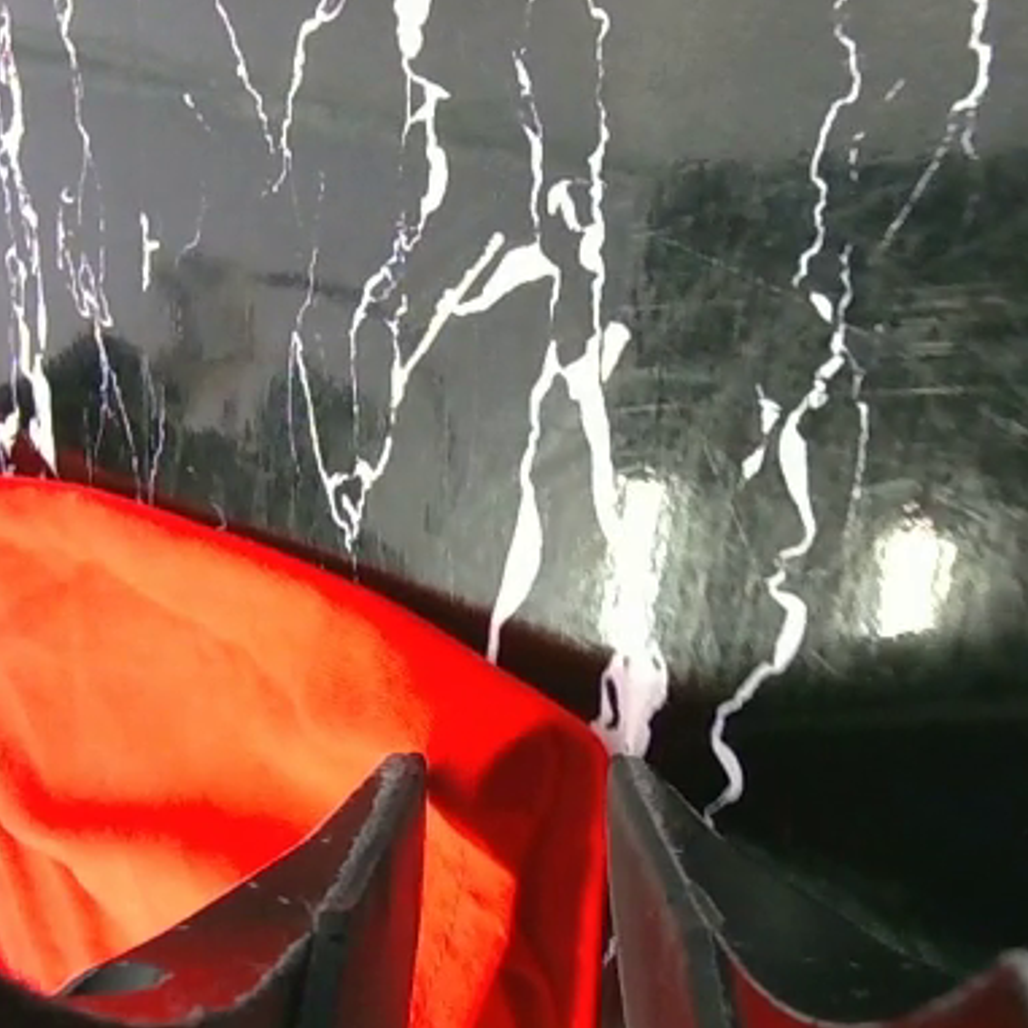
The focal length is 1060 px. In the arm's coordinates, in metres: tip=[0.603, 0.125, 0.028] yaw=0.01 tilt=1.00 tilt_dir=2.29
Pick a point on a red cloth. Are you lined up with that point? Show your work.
Red cloth: at (93, 705)
Going straight down, the gripper lands at: (519, 770)
Offset right in the image ≈ -0.164 m
Offset up in the image ≈ -0.019 m, after correcting for the viewing angle (in raw pixels, the point is above the landing spot)
Image right, in the arm's axes = (cos(yaw), sin(yaw)) = (cos(0.01), sin(0.01)) = (1.000, 0.010)
Image up, in the arm's axes = (-sin(yaw), cos(yaw)) = (-0.010, 1.000)
Move = offset right × image right + offset up × image up = -0.164 × (1.000, 0.010) + (-0.019) × (-0.010, 1.000) = (-0.164, -0.021) m
Goal = tip + move = (0.603, 0.125) + (-0.164, -0.021) = (0.439, 0.104) m
Length of the move = √((-0.164)² + (-0.021)²) = 0.165 m
Lined up (within 0.02 m)? 0.165 ≥ 0.02, so no
